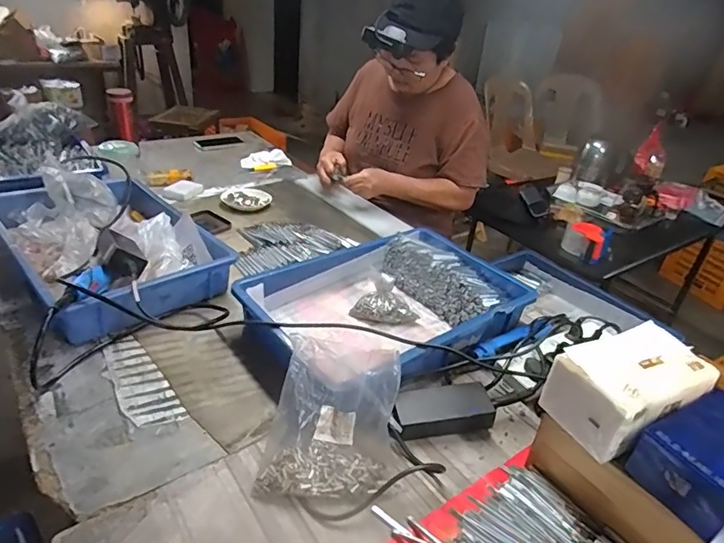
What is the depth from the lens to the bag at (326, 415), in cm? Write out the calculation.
Edges: (323, 339), (323, 498)
Real size across the view ≈ 18.6 cm
Size in pixels = 498 - 339 = 159 px
Focal length ≈ 490 px
Distance = focal length · real size / size in pixels = 490 · 18.6 / 159 = 57.3 cm
